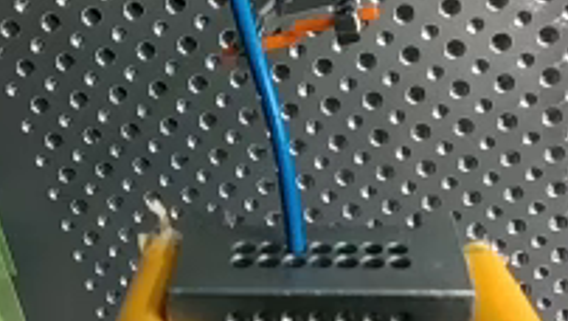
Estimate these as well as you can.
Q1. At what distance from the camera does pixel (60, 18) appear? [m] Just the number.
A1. 0.388

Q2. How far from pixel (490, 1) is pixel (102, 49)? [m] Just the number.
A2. 0.178

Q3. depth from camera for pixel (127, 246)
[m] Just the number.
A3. 0.453

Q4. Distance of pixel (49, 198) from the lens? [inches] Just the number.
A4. 17.4

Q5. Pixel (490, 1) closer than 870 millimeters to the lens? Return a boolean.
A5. true

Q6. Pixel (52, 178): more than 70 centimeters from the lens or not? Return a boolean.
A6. false

